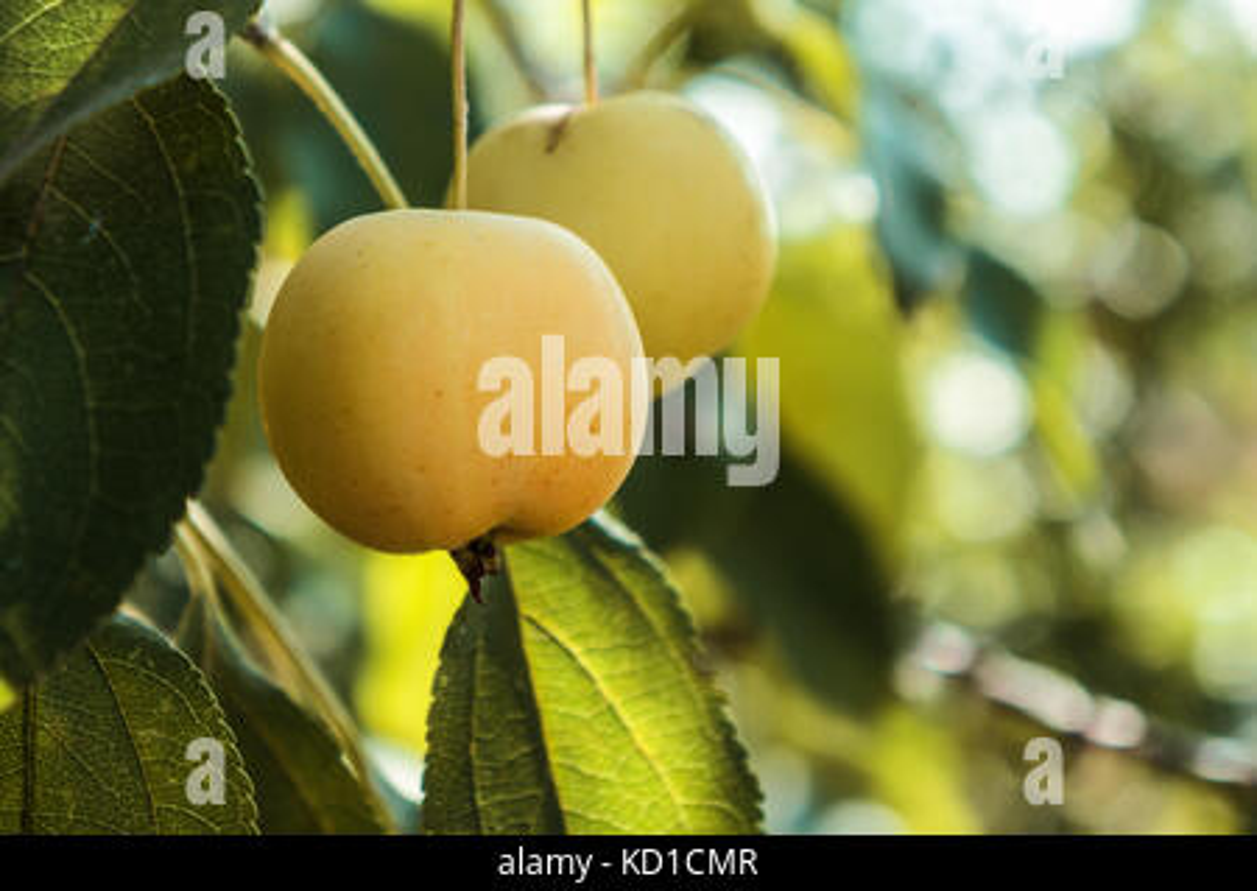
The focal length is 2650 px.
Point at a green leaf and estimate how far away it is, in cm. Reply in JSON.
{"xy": [582, 705], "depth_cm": 31.9}
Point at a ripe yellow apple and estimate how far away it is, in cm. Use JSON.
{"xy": [425, 375], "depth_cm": 24.9}
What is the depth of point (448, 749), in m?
0.308
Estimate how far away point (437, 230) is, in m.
0.255
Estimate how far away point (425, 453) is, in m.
0.251
